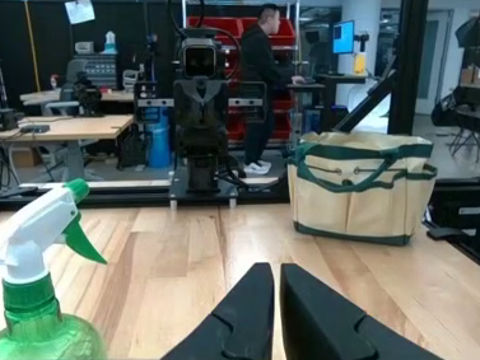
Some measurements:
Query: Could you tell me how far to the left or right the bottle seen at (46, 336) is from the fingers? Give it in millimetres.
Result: From here, 135 millimetres left.
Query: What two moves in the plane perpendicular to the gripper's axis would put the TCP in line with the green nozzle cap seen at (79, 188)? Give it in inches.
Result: Move 5.0 inches left and 1.1 inches down.
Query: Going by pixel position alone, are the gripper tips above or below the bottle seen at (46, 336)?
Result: In the photo, the gripper tips are above the bottle seen at (46, 336).
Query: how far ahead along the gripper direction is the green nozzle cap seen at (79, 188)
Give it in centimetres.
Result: It's 18.7 centimetres.
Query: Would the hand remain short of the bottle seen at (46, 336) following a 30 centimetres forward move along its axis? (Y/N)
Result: N
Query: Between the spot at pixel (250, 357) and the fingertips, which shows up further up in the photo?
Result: In the photo, the fingertips appear further up.
